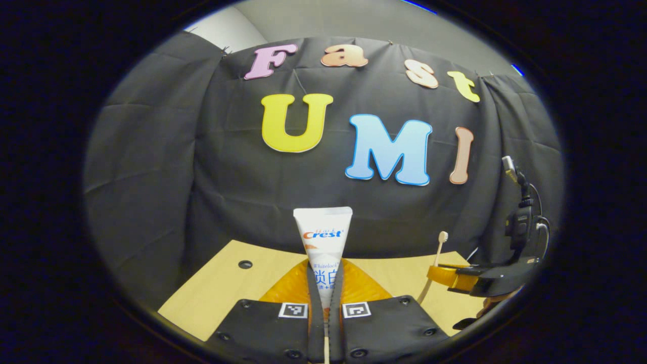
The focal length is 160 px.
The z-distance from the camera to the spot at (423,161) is 659 millimetres.
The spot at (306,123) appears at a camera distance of 697 millimetres.
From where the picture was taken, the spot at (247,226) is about 795 millimetres away.
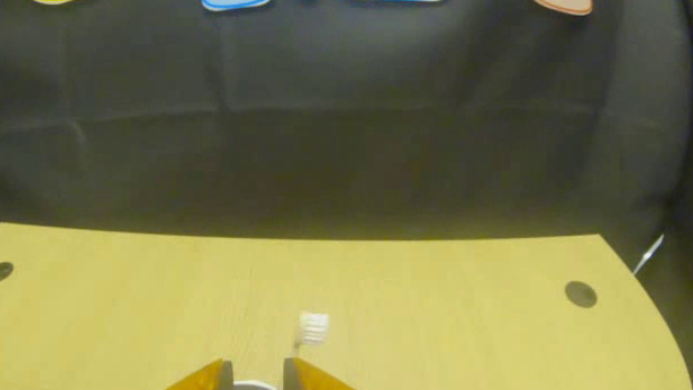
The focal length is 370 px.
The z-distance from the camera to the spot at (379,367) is 320 millimetres.
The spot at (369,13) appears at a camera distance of 446 millimetres.
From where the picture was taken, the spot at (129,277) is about 403 millimetres away.
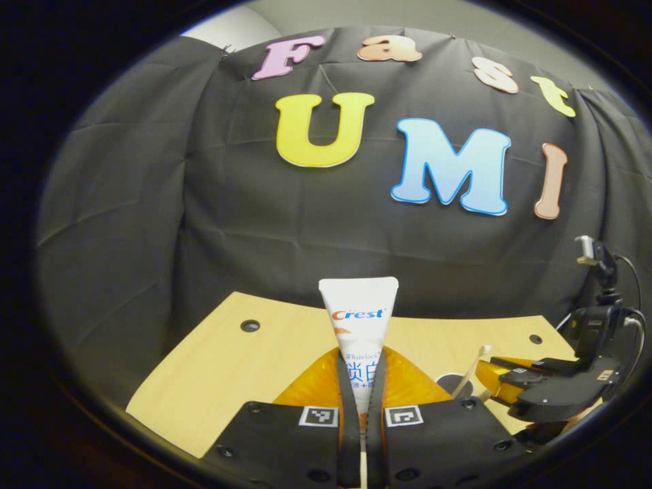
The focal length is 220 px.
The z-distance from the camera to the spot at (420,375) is 87 millimetres.
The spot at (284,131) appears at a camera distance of 684 millimetres.
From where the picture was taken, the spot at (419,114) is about 550 millimetres away.
